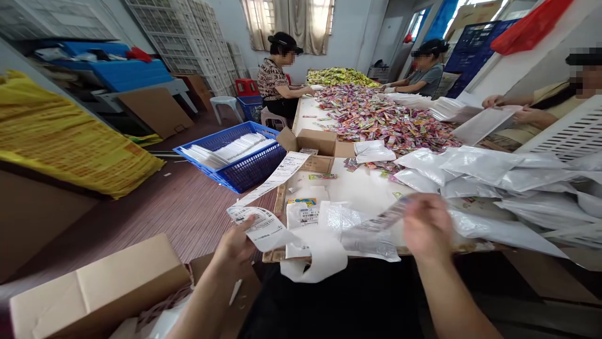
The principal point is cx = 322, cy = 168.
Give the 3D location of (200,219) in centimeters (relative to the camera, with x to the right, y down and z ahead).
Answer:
(-90.1, 50.2, 111.0)

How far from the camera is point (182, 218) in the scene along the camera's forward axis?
3.651 ft

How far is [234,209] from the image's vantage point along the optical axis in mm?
349

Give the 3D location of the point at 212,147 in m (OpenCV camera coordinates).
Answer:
(-0.882, -0.221, 1.214)

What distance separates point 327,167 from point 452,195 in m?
0.492

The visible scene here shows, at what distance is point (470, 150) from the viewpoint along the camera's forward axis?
1.948 feet

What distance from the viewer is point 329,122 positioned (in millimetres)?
1046

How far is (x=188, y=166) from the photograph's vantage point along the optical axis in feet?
5.073

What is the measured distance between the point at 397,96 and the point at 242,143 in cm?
146.9

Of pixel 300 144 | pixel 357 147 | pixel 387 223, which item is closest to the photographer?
pixel 387 223

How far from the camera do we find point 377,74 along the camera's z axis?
372.9 centimetres

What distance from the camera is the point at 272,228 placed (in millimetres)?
335

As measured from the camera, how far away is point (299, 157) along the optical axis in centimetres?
51.3

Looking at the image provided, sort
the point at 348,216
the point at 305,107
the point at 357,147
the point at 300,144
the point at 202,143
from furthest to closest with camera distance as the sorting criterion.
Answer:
the point at 305,107 > the point at 202,143 > the point at 357,147 > the point at 300,144 > the point at 348,216

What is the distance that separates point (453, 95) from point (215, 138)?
4.098m

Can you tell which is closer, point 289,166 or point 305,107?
point 289,166

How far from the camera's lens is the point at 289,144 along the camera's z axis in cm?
56.7

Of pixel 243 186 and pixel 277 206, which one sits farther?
pixel 243 186

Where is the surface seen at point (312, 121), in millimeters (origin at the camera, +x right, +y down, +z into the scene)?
(-64, -435, 1058)

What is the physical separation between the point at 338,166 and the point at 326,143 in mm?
142

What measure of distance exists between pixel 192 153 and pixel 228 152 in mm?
367

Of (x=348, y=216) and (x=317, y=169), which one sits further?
(x=317, y=169)

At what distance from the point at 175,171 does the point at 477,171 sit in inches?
90.62
